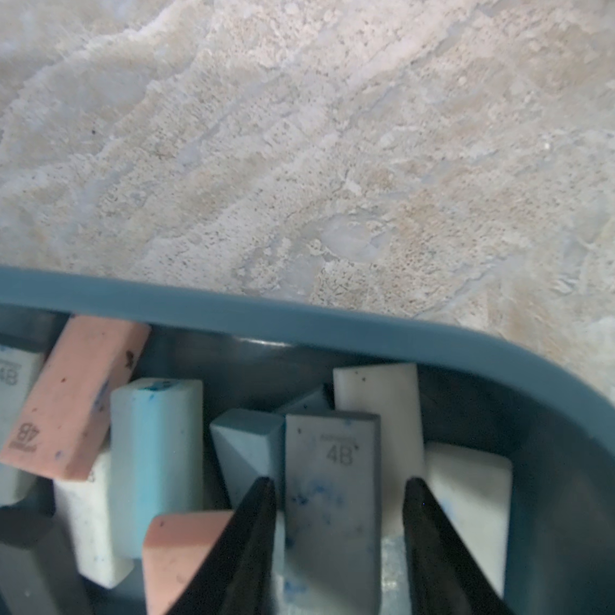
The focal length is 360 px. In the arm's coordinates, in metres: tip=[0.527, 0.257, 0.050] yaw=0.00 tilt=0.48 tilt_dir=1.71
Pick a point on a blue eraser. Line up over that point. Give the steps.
Blue eraser: at (245, 432)
Where the gripper would land: (344, 499)
Error right in the picture ≈ -0.028 m
Error up in the picture ≈ 0.015 m
Picture right, in the arm's axes = (cos(yaw), sin(yaw)) = (cos(0.00), sin(0.00)) = (1.000, 0.000)
Picture up, in the arm's axes = (-sin(yaw), cos(yaw)) = (0.000, 1.000)
Move = error right × picture right + error up × picture up = -0.028 × (1.000, 0.000) + 0.015 × (0.000, 1.000) = (-0.028, 0.015) m
Goal = tip + move = (0.527, 0.257) + (-0.028, 0.015) = (0.499, 0.272) m
Distance to move = √((-0.028)² + 0.015²) = 0.032 m
Lined up to begin with (within 0.02 m)? 0.032 ≥ 0.02, so no
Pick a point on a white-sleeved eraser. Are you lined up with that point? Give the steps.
White-sleeved eraser: at (467, 474)
Where the gripper would land: (344, 499)
Error right in the picture ≈ 0.034 m
Error up in the picture ≈ 0.002 m
Picture right, in the arm's axes = (cos(yaw), sin(yaw)) = (cos(0.00), sin(0.00)) = (1.000, 0.000)
Picture up, in the arm's axes = (-sin(yaw), cos(yaw)) = (0.000, 1.000)
Move = error right × picture right + error up × picture up = 0.034 × (1.000, 0.000) + 0.002 × (0.000, 1.000) = (0.034, 0.002) m
Goal = tip + move = (0.527, 0.257) + (0.034, 0.002) = (0.561, 0.259) m
Distance to move = √(0.034² + 0.002²) = 0.034 m
Lined up (within 0.02 m)? 0.034 ≥ 0.02, so no
